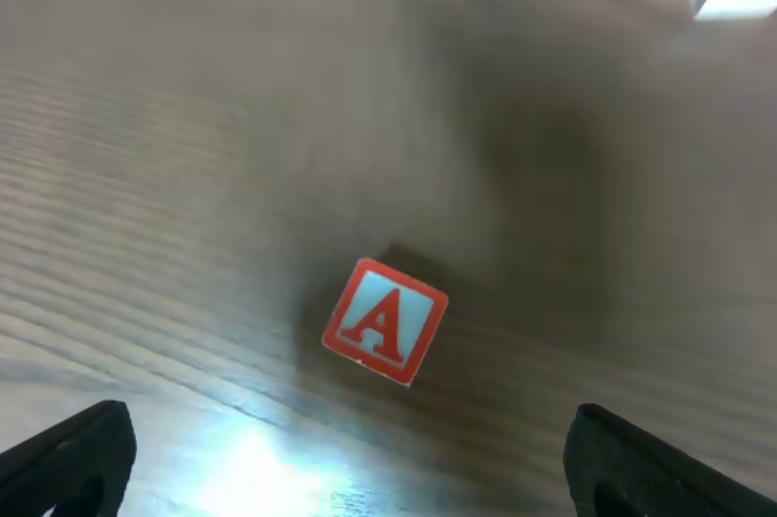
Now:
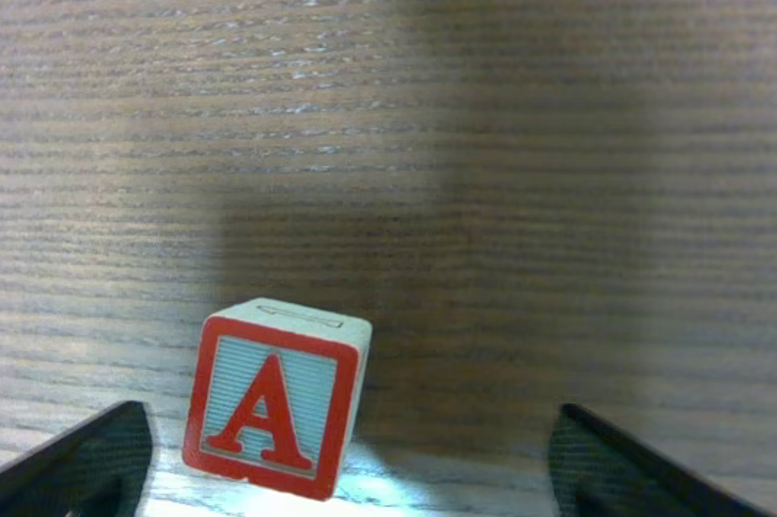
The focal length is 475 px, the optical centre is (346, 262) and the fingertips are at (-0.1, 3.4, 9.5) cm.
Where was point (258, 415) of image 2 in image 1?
[378, 323]
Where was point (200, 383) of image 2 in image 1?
[347, 296]
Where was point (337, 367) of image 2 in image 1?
[433, 305]
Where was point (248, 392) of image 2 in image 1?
[375, 307]
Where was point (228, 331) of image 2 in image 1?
[372, 268]
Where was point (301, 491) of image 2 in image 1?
[392, 375]
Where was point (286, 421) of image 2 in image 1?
[394, 330]
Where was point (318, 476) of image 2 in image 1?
[405, 368]
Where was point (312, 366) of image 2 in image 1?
[418, 300]
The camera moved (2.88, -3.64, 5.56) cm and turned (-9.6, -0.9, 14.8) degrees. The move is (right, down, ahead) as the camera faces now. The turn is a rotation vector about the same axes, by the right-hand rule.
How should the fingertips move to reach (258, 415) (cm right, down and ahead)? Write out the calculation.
Same point in image 1: (378, 323)
Lens distortion: small
Without the rotation = (378, 323) rotated by (9.6, 0.9, -14.8) degrees = (389, 233)
Shift in y = 233 - 415 = -182 px
Pixels from centre = 233 - 262 = -29 px
Depth = (focal length × move down - pixels from centre × move ahead) / shift = (475 × (-3.64) - (-29) × 5.56) / (-182) = (-1729 - (-161.24)) / (-182) = -1567.76 / (-182) = 8.6 cm
Right of the camera = (x - centre x) × depth / focal length = (258 - 346) × 8.6 / 475 = -1.6 cm
Down from the camera = (y - centre y) × depth / focal length = (415 - 262) × 8.6 / 475 = 2.8 cm
Offset = (right, down, depth) - fingertips = (-1.6, 2.8, 8.6) - (-0.1, 3.4, 9.5) = (-1.5, -0.6, -0.9) cm
Is that point where the fingertips would close? yes
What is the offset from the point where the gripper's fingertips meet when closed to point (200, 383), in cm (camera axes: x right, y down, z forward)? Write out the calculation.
Same point in image 1: (347, 296)
Lens distortion: small
Without the rotation = (347, 296) rotated by (9.6, 0.9, -14.8) degrees = (353, 215)
Shift in y = 215 - 383 = -168 px
Pixels from centre = 215 - 262 = -47 px
Depth = (focal length × move down - pixels from centre × move ahead) / shift = (475 × (-3.64) - (-47) × 5.56) / (-168) = (-1729 - (-261.32)) / (-168) = -1467.68 / (-168) = 8.7 cm
Right of the camera = (x - centre x) × depth / focal length = (200 - 346) × 8.7 / 475 = -2.7 cm
Down from the camera = (y - centre y) × depth / focal length = (383 - 262) × 8.7 / 475 = 2.2 cm
Offset = (right, down, depth) - fingertips = (-2.7, 2.2, 8.7) - (-0.1, 3.4, 9.5) = (-2.6, -1.2, -0.8) cm
Is that point where the fingertips would close? maybe
